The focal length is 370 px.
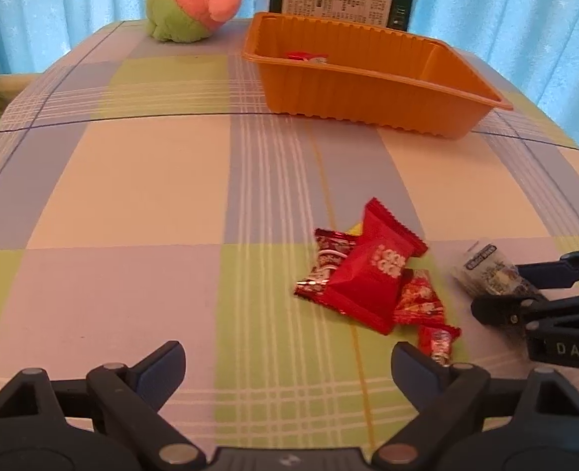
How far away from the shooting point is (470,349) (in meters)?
0.20

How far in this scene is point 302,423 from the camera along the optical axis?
6.54 inches

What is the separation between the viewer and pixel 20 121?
1.075 feet

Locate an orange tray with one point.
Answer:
[369,98]

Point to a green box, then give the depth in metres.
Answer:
(340, 0), 0.434 metres

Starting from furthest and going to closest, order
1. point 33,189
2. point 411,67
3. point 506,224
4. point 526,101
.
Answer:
1. point 526,101
2. point 411,67
3. point 506,224
4. point 33,189

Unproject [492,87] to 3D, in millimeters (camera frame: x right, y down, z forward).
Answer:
(221, -165, 344)

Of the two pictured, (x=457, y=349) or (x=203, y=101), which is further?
(x=203, y=101)

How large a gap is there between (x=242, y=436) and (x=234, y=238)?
12.8cm

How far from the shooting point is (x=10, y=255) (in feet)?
0.70

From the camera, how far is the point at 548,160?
39.0 cm

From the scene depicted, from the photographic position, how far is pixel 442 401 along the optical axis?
0.247 feet

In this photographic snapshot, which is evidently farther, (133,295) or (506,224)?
(506,224)

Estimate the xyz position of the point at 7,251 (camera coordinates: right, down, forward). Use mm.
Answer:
(-202, 8, 214)

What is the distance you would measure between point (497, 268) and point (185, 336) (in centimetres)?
20.1

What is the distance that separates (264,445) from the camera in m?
0.16

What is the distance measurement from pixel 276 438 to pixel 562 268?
0.20 meters

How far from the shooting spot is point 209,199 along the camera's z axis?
0.882 ft

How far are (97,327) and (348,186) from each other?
0.688 ft
